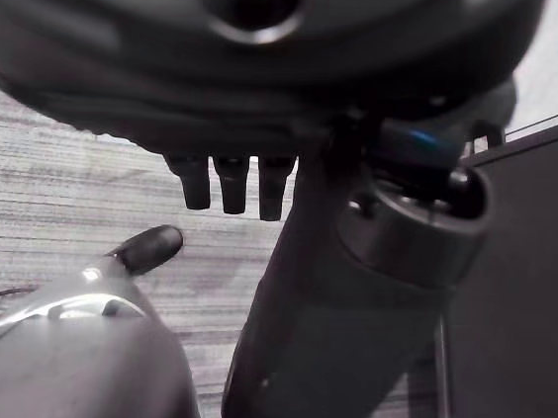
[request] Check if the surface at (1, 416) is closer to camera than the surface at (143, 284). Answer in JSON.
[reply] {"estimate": true}
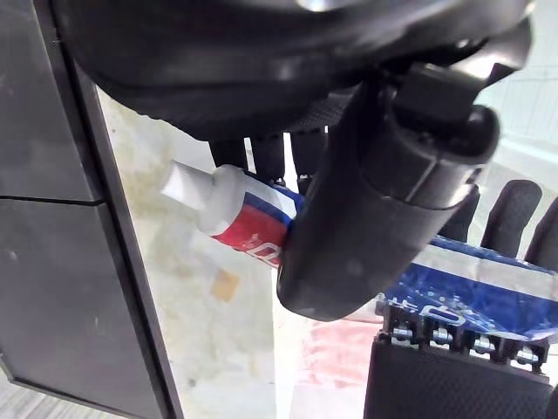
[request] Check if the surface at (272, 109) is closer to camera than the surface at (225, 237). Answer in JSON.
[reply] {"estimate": true}
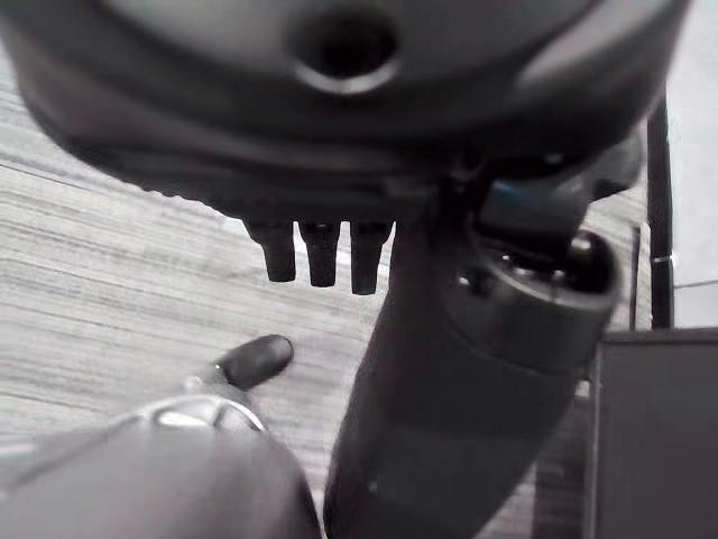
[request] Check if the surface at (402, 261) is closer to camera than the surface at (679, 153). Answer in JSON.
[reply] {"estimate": true}
